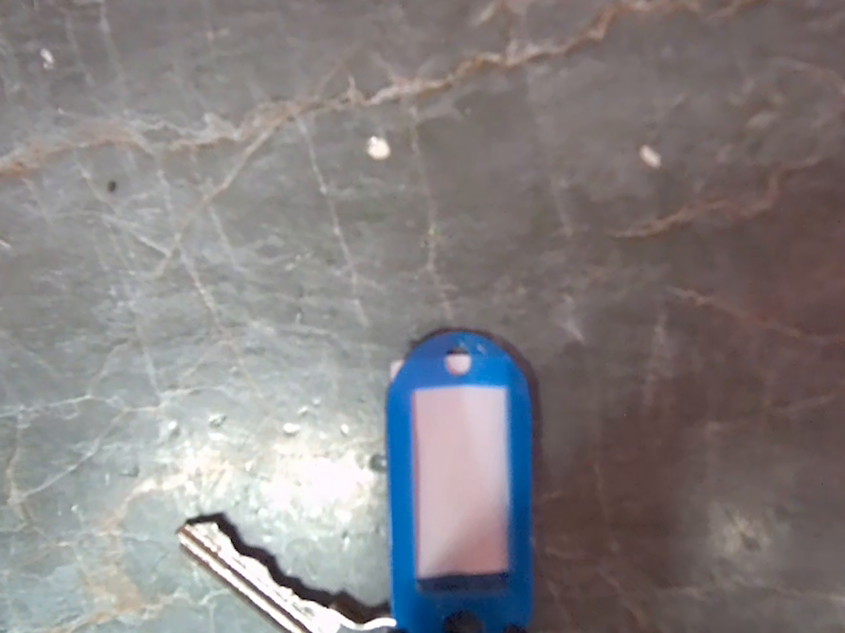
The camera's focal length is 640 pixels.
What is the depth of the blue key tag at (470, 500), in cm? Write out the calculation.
Actual size: about 2.1 cm
Edge pixels: (390, 500), (530, 500)
Size in the image = 530 - 390 = 140 px
Depth = focal length * actual size / size in the image = 640 * 2.1 / 140 = 9.6 cm
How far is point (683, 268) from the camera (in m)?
0.090
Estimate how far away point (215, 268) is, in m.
0.100
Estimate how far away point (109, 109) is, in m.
0.098
